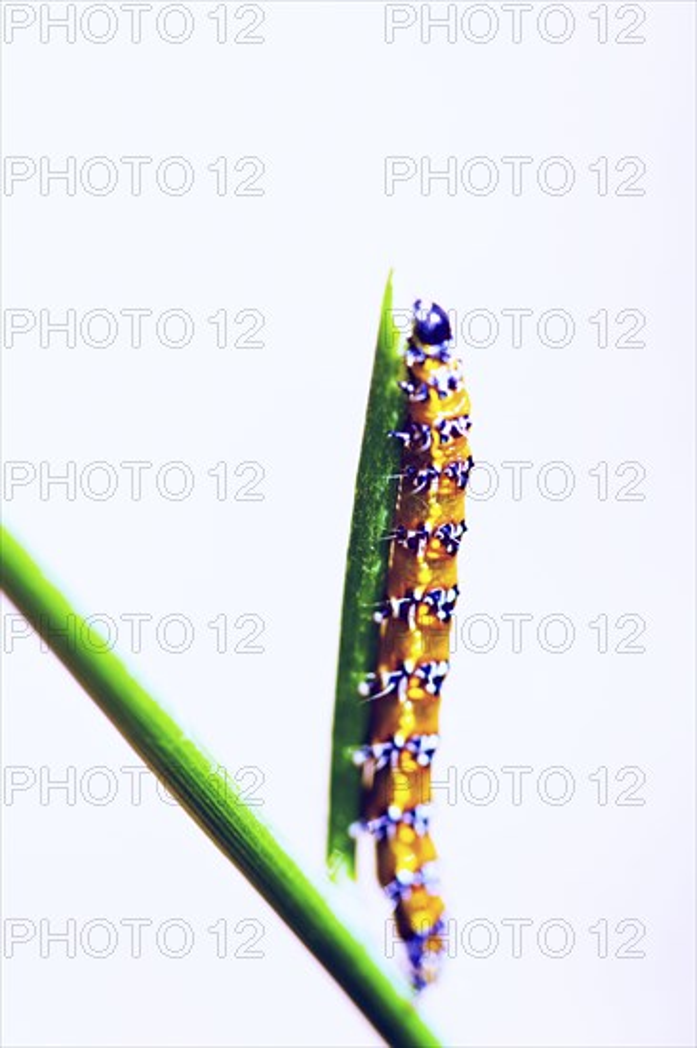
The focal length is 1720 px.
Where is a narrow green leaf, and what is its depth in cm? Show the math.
Pixel: (362, 582)
Edge pixels: (339, 879), (391, 273)
Span in pixels = √((391 - 339)² + (879 - 273)²) = 608 px
True span ≈ 2.6 cm
Distance = focal length · true span / span in pixels = 1720 · 2.6 / 608 = 7.4 cm
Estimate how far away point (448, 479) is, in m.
0.083
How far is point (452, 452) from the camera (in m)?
0.082
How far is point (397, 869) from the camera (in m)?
0.086
